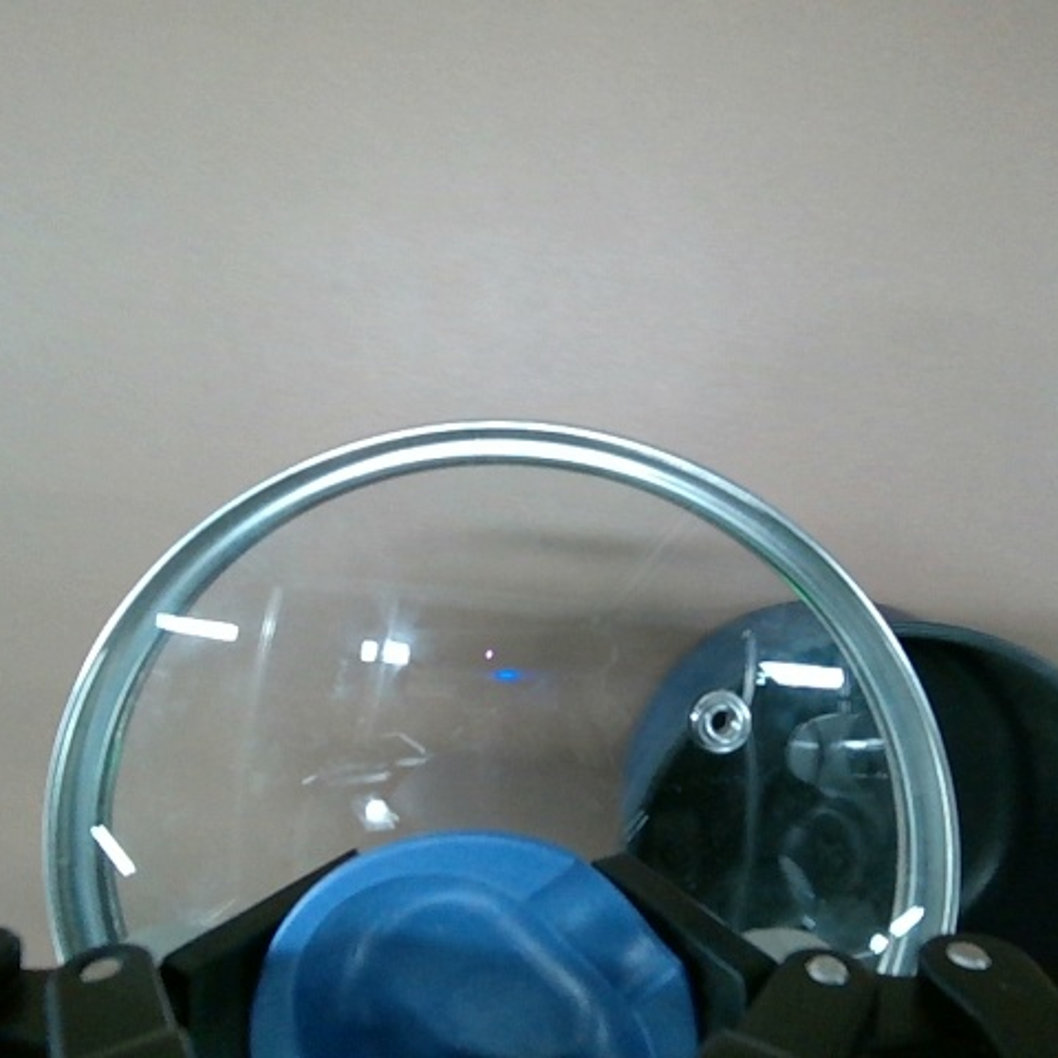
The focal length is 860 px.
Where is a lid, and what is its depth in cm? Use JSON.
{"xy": [424, 633], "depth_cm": 28.8}
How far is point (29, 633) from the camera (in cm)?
34.8
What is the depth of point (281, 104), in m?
0.325
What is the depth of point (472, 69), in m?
0.320
